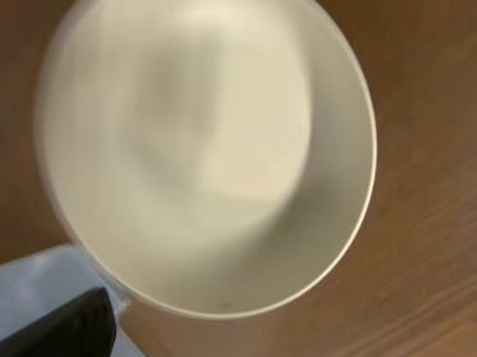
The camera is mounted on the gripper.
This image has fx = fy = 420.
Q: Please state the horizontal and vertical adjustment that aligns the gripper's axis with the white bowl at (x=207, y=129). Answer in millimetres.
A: left: 60; down: 30
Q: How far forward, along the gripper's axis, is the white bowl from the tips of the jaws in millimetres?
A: 197
